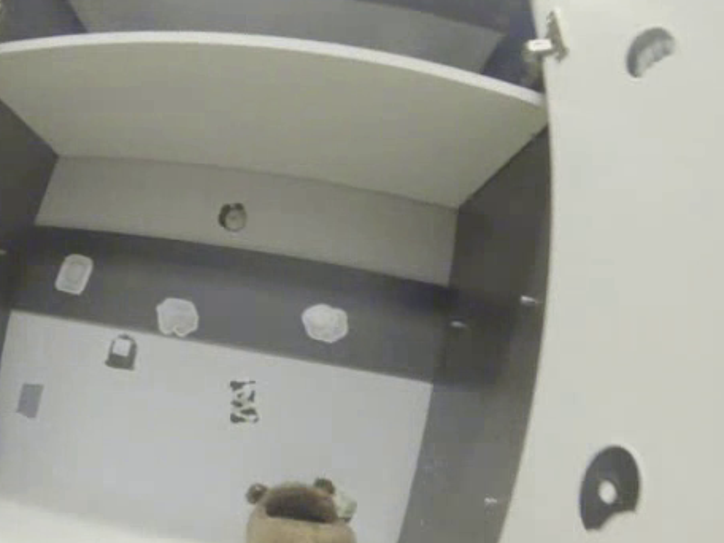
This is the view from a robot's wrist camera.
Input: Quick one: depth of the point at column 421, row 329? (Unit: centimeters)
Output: 56.2 cm
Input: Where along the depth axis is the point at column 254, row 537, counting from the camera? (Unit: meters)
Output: 0.270 m
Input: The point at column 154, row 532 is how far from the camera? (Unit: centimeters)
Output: 38.4 cm
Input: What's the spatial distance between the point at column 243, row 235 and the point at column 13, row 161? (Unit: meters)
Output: 0.284 m
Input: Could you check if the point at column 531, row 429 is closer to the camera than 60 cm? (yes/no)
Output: yes
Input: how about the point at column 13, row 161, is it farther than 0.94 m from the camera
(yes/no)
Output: no
